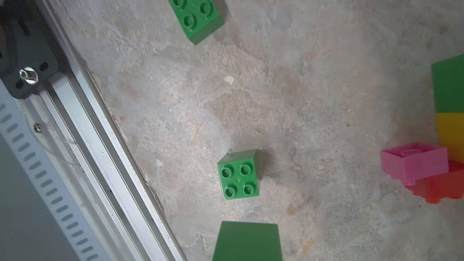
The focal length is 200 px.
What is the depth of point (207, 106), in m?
0.20
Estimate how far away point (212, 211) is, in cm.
22.7
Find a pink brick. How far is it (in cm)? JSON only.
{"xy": [413, 161], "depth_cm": 15.9}
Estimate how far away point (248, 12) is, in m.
0.18
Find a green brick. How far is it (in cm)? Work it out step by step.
Location: (193, 4)
Opposite edges: (177, 19), (213, 1)
Apparent size = sqrt((213 - 177)**2 + (19 - 1)**2) = 40 px
Physical size ~ 3.3 cm
Distance = focal length * physical size / apparent size = 200 * 3.3 / 40 = 16.5 cm
